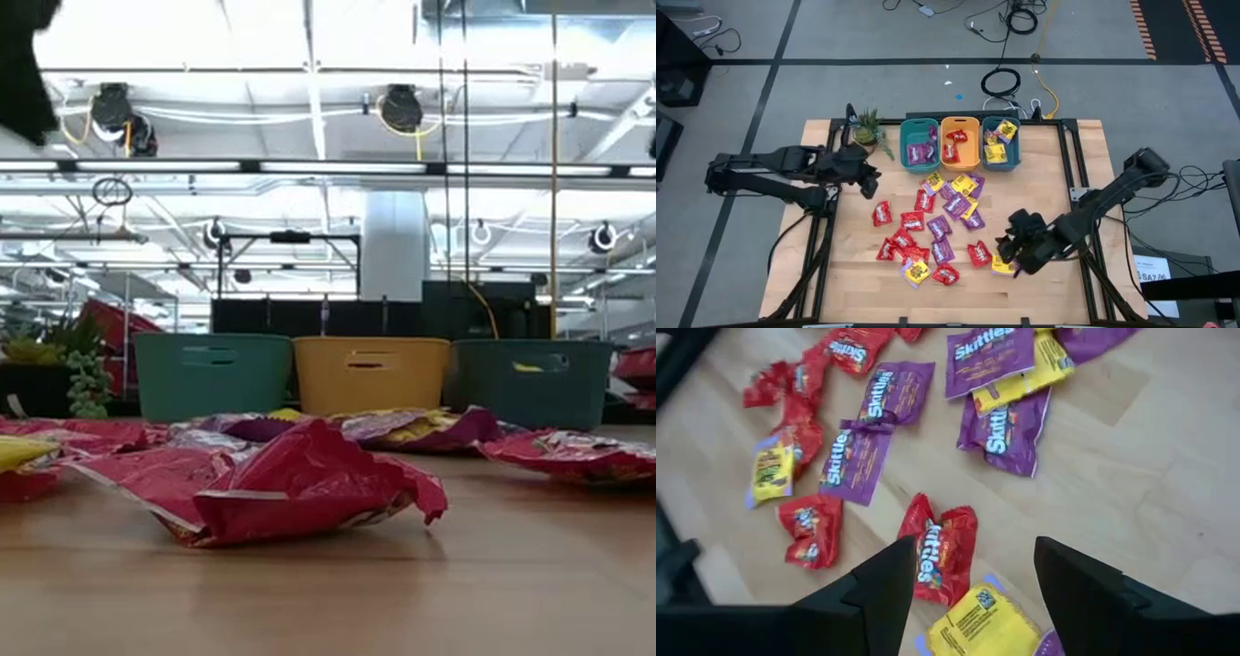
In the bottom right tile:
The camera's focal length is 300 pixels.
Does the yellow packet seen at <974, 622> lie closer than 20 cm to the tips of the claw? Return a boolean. true
